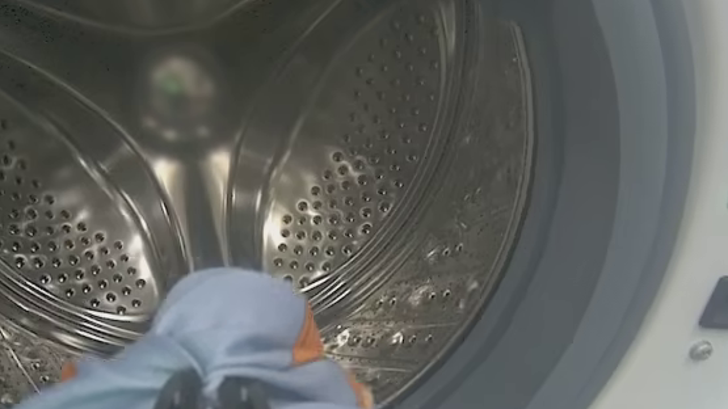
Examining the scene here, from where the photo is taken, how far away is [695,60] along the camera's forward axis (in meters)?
0.236

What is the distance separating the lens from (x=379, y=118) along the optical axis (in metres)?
0.567

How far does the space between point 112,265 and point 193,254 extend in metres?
0.071

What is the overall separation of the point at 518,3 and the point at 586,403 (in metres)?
0.160

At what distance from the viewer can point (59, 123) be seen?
470mm

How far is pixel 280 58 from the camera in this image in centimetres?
49.8

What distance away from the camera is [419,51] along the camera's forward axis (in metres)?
0.556

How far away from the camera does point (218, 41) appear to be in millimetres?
473

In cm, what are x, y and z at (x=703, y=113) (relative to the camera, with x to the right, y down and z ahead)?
(11.1, -3.0, 24.5)

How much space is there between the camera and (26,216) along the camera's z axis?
0.496 metres

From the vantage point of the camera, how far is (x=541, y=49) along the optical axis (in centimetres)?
25.0

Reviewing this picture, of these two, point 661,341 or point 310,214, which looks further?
point 310,214

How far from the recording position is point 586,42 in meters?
0.229

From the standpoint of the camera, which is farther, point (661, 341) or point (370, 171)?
point (370, 171)

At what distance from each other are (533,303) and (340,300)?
1.117ft

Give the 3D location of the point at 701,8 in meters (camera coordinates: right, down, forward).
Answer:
(0.102, -0.060, 0.228)

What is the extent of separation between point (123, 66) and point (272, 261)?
213 mm

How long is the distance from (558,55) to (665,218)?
0.070 metres

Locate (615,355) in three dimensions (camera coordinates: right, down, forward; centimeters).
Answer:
(9.8, 6.1, 27.4)

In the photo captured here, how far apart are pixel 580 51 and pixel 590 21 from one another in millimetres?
14
